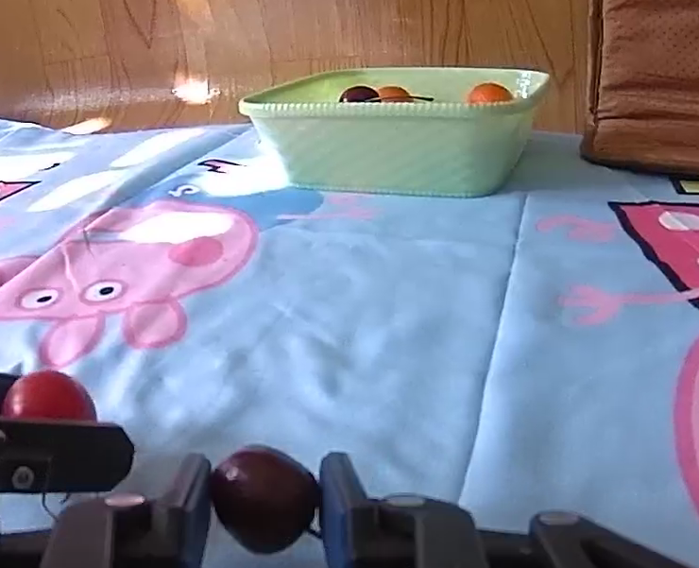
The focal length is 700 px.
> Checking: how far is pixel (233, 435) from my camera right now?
21.0 cm
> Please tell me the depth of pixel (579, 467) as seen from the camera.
18.6 cm
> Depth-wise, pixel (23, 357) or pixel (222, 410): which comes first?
Pixel (222, 410)
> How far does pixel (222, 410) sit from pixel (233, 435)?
1.4 cm
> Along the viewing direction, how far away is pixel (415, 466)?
19.4 cm
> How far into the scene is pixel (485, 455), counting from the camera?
19.5 cm
